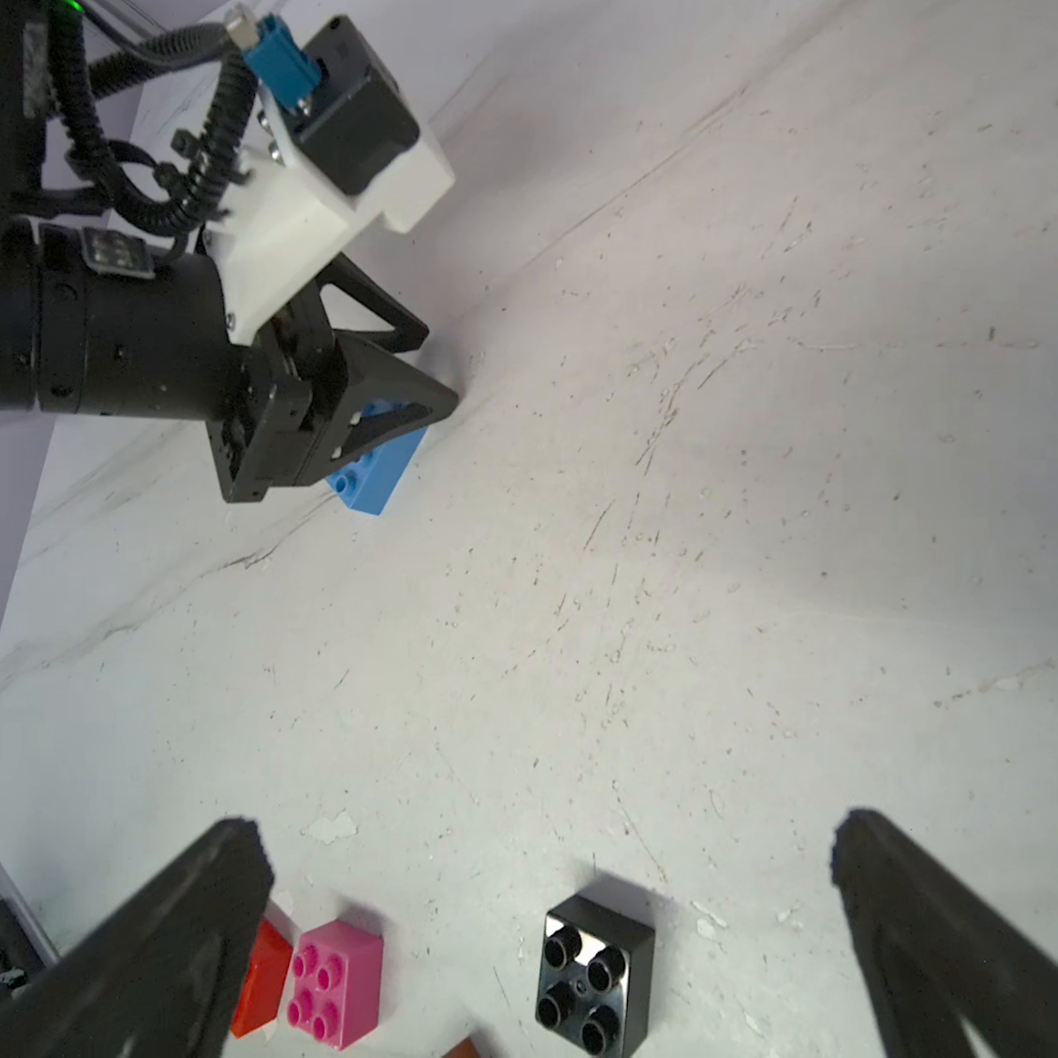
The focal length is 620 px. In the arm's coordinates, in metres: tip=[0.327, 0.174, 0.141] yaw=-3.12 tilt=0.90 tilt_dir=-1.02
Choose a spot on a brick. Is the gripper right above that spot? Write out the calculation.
Brick: pixel (382, 471)
Going straight down, the gripper lands at: (756, 769)
Error right in the picture ≈ -0.163 m
Error up in the picture ≈ 0.118 m
Picture right, in the arm's axes = (cos(yaw), sin(yaw)) = (cos(-3.12), sin(-3.12)) = (-1.000, -0.022)
Picture up, in the arm's axes = (-sin(yaw), cos(yaw)) = (0.022, -1.000)
Move = error right · picture right + error up · picture up = -0.163 · (-1.000, -0.022) + 0.118 · (0.022, -1.000) = (0.166, -0.114) m
New position = tip + move = (0.327, 0.174) + (0.166, -0.114) = (0.493, 0.060) m
Length of the move = √(0.166² + (-0.114)²) = 0.201 m
Lined up (within 0.02 m)? 0.201 ≥ 0.02, so no
